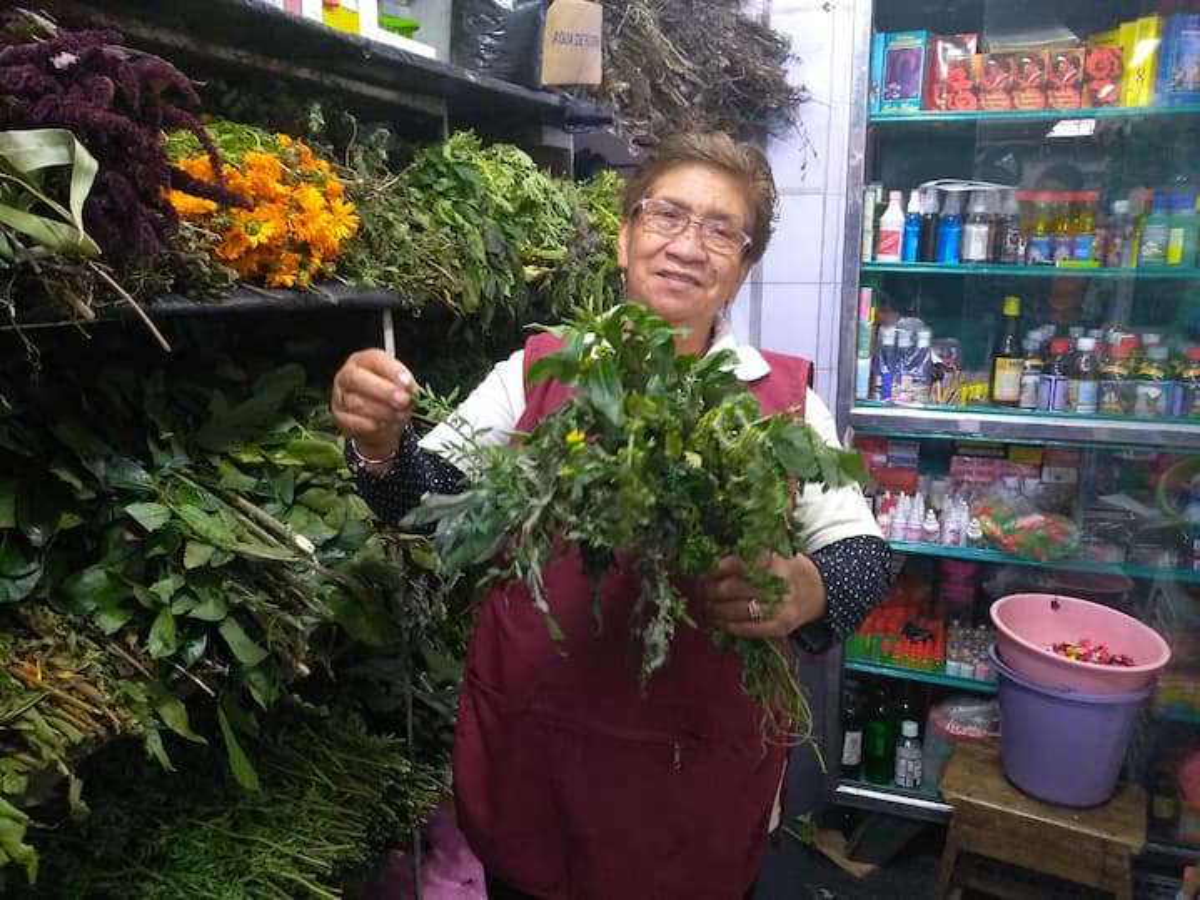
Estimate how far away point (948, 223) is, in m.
2.68
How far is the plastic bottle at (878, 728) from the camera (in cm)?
291.8
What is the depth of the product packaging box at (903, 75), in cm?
261.7
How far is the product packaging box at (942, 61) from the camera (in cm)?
260.4
